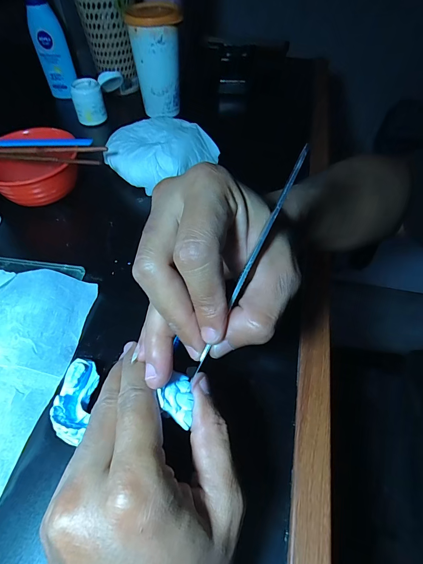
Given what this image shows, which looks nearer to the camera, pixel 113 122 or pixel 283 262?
pixel 283 262

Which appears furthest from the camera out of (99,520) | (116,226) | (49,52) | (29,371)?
(49,52)

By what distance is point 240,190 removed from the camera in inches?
6.43

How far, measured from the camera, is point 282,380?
0.819 ft

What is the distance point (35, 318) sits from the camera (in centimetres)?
26.3

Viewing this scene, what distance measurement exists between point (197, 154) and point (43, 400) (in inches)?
12.48

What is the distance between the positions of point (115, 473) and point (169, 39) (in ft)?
1.628

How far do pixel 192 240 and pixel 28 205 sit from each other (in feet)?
1.019

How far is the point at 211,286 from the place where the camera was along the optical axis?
14.6cm

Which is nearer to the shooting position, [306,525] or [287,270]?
[287,270]

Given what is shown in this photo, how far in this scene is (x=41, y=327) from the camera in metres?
0.259

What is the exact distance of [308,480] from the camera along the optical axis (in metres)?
0.203

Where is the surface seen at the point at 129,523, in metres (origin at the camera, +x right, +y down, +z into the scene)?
(-0.030, 0.088, 0.110)

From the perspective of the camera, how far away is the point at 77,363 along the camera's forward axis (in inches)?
8.99

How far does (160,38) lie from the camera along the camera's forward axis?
42.0cm

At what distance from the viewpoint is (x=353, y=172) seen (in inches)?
11.63

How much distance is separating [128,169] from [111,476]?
0.334m

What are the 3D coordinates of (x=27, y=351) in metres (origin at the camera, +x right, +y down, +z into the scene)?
(-0.147, 0.056, 0.245)

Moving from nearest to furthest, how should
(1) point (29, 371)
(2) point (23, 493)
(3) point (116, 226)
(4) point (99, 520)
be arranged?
(4) point (99, 520) < (2) point (23, 493) < (1) point (29, 371) < (3) point (116, 226)

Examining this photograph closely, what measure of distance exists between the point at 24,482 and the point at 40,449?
21 millimetres

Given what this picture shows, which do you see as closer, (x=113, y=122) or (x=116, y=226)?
(x=116, y=226)

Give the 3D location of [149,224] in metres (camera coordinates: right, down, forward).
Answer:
(-0.032, -0.029, 0.161)

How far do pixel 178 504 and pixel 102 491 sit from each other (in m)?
0.031
